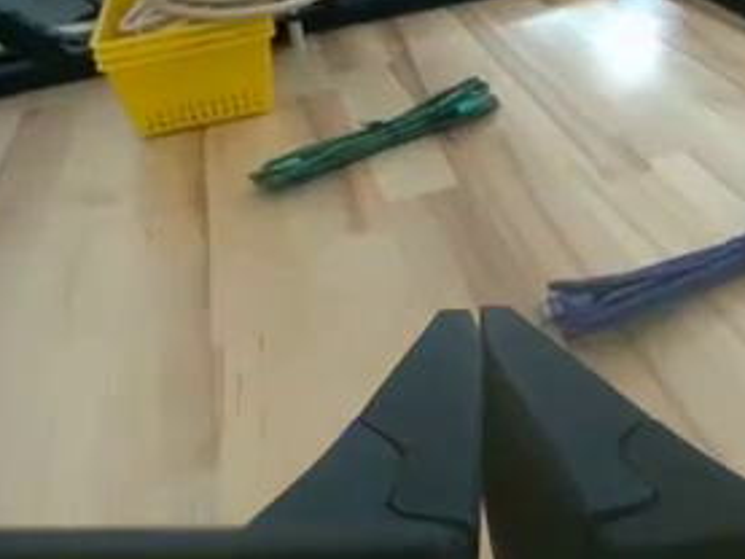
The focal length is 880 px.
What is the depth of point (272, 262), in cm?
42.9
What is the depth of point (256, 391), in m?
0.35
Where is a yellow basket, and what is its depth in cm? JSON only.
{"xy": [184, 71], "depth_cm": 55.8}
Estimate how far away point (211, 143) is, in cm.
56.5
